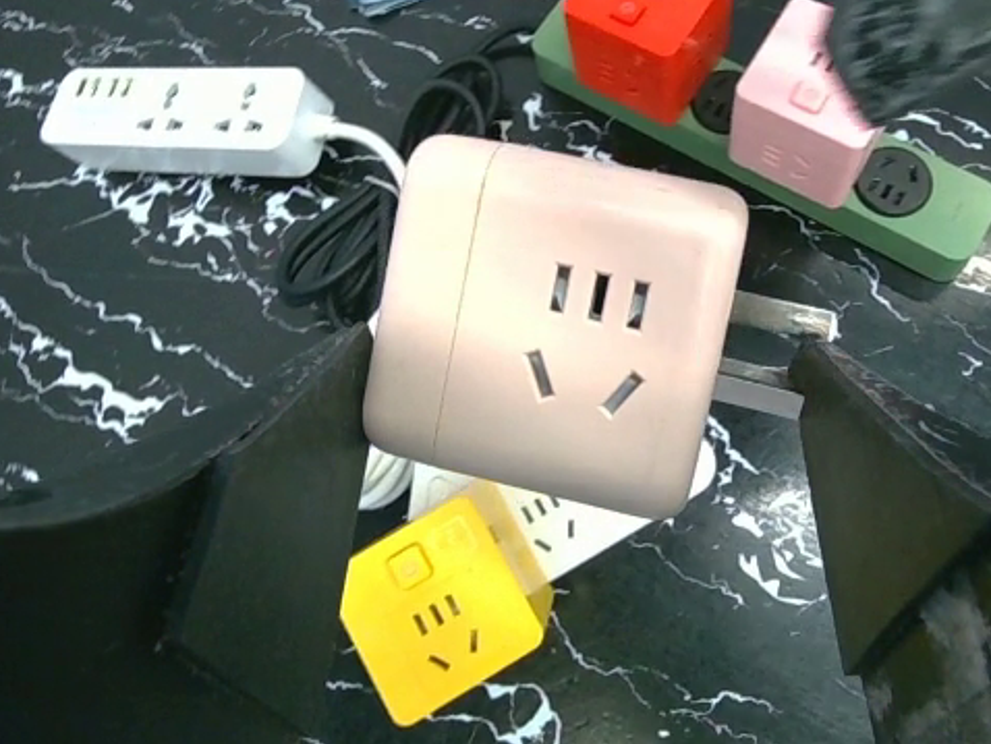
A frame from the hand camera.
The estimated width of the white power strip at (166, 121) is six centimetres.
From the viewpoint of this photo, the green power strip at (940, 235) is thirty-seven centimetres away.
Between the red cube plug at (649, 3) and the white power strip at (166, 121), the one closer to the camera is the red cube plug.
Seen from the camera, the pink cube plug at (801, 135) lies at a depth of thirty-four centimetres.
